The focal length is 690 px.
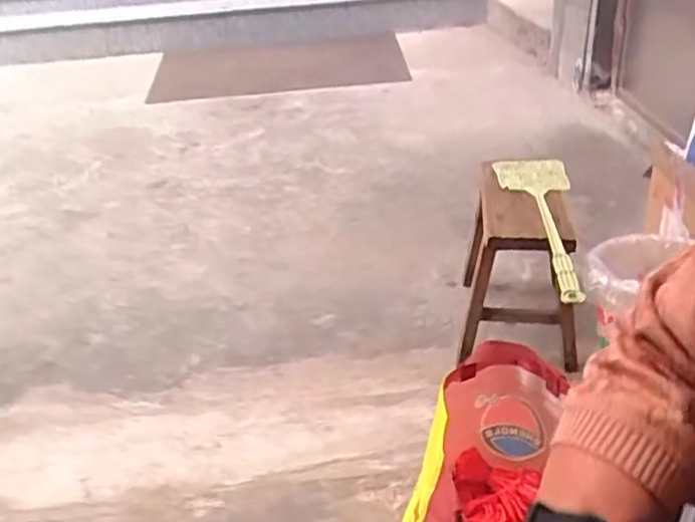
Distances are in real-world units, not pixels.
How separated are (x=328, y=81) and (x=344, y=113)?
0.283m

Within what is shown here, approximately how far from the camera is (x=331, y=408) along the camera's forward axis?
1214 mm

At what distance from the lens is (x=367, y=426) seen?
3.834ft

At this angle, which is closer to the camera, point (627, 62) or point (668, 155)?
point (668, 155)

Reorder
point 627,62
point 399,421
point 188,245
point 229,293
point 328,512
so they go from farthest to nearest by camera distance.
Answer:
point 627,62, point 188,245, point 229,293, point 399,421, point 328,512

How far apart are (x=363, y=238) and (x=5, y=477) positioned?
35.14 inches

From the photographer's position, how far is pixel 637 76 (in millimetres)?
2048

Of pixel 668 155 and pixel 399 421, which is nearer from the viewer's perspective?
pixel 399 421

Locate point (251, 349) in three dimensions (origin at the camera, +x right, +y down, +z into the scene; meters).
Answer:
(-0.197, 0.182, 1.410)

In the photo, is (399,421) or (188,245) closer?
(399,421)

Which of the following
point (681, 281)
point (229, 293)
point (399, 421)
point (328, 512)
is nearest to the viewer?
point (681, 281)

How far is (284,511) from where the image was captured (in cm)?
101.6

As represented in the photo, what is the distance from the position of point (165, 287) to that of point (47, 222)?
0.575 metres

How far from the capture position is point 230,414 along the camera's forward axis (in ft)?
4.052

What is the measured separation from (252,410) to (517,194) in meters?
0.604

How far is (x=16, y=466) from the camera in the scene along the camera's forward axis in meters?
1.126

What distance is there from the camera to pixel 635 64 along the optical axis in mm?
2032

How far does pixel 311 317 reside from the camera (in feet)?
4.741

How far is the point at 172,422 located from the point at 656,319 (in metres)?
1.009

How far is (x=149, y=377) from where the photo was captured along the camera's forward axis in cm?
134.4

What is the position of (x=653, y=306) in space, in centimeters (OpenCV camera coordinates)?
(16.4, 2.5, 36.9)

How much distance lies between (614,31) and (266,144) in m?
1.084

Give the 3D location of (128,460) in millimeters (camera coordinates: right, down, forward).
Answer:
(-363, 329, 1137)
